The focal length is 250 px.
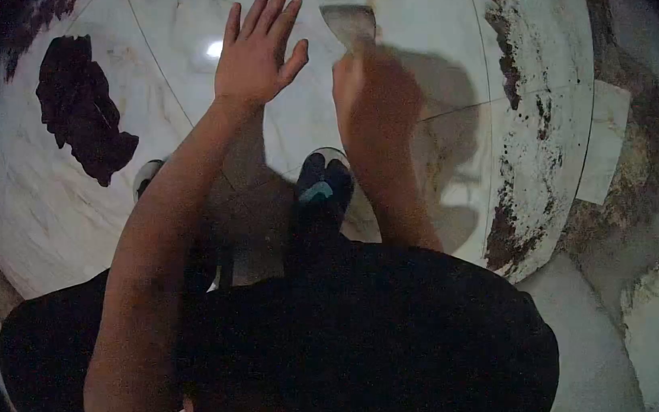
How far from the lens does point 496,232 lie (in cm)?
59.1

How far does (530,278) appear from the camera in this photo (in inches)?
31.27

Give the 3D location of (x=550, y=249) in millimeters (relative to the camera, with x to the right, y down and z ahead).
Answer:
(943, 168, 725)

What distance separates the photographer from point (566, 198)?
1.859ft

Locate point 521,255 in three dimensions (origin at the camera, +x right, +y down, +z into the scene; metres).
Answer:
(0.706, 0.169, 0.693)

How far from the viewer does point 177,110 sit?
30.2 centimetres

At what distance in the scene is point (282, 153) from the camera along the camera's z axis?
15.19 inches

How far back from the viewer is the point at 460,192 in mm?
483

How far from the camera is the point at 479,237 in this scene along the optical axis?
0.591 metres

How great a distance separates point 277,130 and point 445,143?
0.294 metres

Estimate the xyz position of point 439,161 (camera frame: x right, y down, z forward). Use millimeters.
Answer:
(205, -87, 428)

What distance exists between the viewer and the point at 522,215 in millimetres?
569

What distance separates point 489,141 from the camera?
0.417 meters

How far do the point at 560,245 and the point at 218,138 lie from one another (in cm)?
128.2
